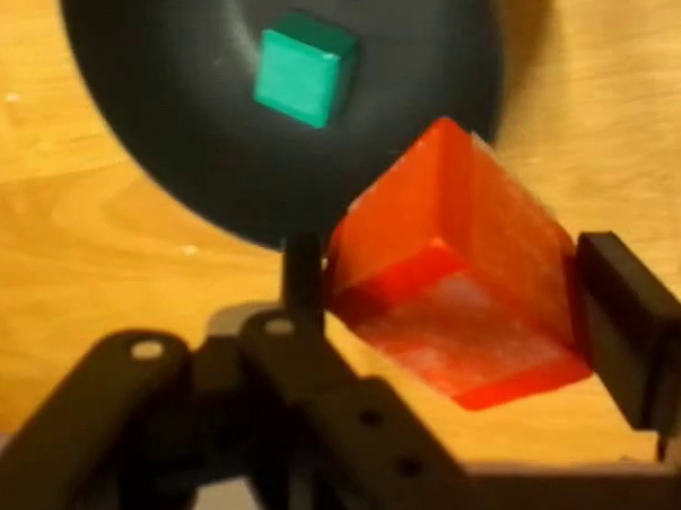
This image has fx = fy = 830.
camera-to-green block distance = 33.2 cm.
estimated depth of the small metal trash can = No small metal trash can in view.
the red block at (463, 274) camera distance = 13.4 cm.
